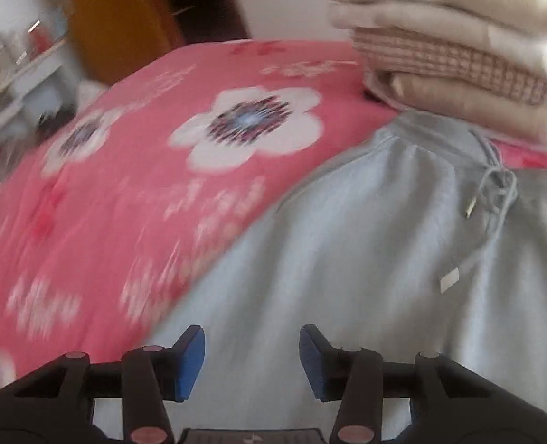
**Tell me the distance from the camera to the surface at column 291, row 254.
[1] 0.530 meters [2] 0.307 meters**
[2]

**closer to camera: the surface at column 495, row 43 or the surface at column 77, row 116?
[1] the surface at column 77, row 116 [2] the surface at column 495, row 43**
[2]

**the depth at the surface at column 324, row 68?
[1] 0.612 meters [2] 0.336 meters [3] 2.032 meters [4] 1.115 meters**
[1]

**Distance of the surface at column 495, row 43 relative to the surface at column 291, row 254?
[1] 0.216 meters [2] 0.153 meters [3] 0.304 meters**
[3]

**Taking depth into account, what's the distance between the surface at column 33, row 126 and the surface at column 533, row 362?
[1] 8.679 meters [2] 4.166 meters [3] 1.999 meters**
[3]

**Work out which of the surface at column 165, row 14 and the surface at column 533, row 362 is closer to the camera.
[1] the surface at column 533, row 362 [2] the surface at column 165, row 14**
[1]

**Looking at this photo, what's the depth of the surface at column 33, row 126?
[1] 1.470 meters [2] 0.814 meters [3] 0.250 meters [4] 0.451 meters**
[1]

